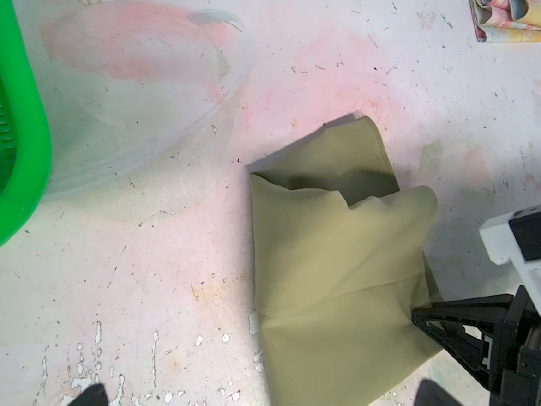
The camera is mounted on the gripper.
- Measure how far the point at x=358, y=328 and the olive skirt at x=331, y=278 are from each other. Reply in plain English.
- Straight line: 5.8 centimeters.
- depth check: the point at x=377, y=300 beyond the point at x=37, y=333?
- yes
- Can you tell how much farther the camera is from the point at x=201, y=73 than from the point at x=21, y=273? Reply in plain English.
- I'd say 6.5 centimeters.
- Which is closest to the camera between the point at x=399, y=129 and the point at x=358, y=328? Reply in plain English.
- The closer one is the point at x=358, y=328.
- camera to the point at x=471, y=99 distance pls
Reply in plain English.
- About 40.8 centimeters.
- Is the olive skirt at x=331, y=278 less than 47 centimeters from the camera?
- yes
